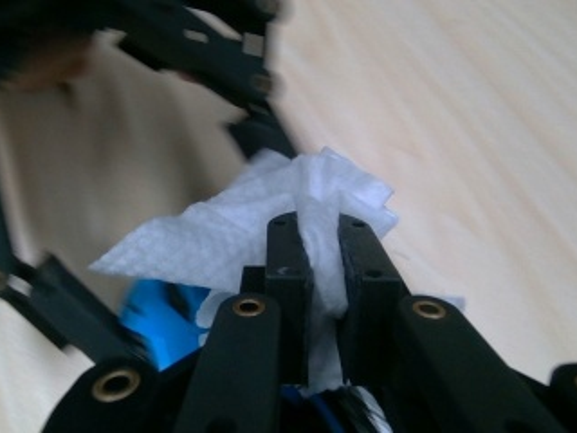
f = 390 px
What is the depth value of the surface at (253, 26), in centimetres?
The depth is 11.8 centimetres.
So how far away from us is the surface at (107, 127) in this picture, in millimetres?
Maybe 163 millimetres.
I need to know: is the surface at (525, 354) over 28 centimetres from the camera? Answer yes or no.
No
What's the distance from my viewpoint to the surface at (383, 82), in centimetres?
Maybe 19.3 centimetres.
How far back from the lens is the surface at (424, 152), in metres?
Its depth is about 0.176 metres.
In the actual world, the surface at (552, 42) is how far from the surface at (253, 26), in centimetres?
Estimated: 19.4 centimetres.
